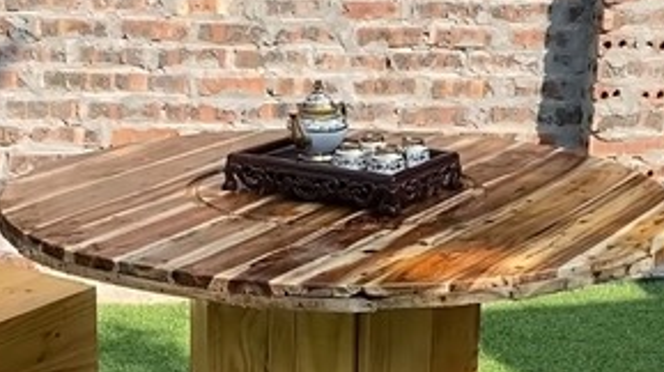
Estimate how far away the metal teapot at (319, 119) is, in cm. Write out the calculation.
Endpoints: (343, 102), (303, 153)
Physical size ≈ 12.3 cm
Size in pixels = √((343 − 303)² + (153 − 102)²) = 65 px
Focal length ≈ 1410 px
Depth = focal length × physical size ÷ size in pixels = 1410 × 12.3 ÷ 65 = 266.8 cm
